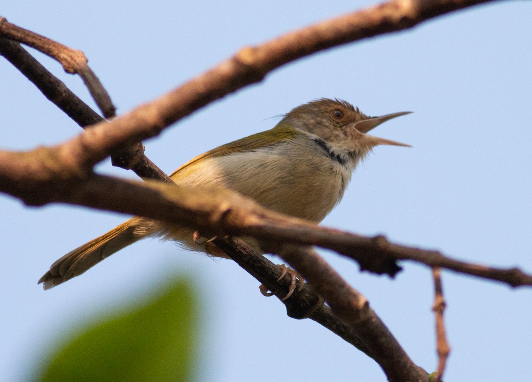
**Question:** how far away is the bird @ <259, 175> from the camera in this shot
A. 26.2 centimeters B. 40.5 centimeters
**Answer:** A

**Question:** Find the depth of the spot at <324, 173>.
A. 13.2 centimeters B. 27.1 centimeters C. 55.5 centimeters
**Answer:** B

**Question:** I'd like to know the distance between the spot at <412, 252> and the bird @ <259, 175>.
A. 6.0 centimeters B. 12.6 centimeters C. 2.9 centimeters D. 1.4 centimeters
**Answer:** B

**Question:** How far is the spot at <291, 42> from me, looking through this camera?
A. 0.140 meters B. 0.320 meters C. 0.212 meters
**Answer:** A

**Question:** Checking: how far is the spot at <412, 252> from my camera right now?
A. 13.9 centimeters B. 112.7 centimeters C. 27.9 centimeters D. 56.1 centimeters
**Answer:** A

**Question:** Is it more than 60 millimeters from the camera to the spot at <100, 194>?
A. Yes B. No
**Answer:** A

